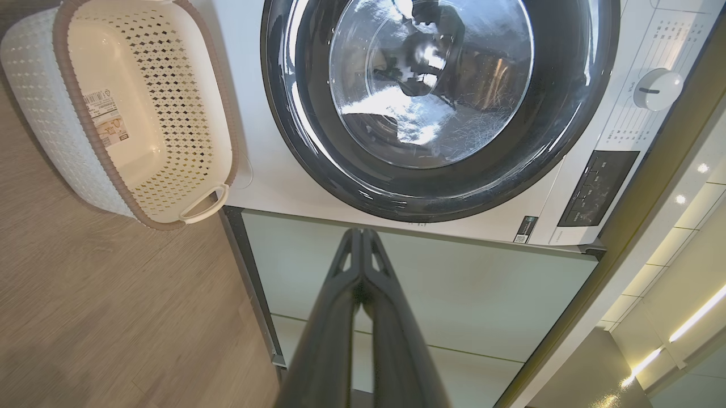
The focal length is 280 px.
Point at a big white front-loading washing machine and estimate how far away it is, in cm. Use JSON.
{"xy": [455, 118], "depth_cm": 45.1}
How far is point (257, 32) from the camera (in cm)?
43.2
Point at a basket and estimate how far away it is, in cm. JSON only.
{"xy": [112, 66], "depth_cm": 40.1}
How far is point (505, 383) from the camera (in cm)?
83.0
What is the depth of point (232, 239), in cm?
78.2
